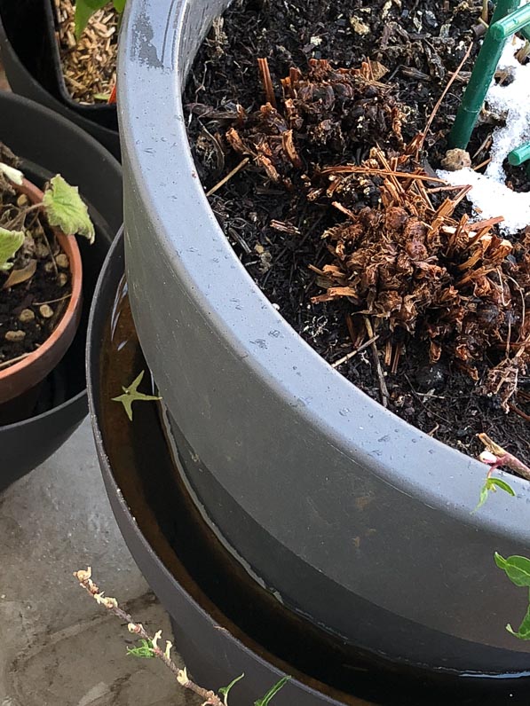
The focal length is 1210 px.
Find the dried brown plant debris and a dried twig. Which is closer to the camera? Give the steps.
Dried brown plant debris: at (431, 274), depth ~ 61.8 cm
Dried twig: at (443, 97), depth ~ 69.8 cm
Depths: 61.8 < 69.8
Answer: dried brown plant debris
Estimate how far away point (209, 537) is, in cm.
75.6
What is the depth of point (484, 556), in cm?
53.4
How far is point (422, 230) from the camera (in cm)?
62.3
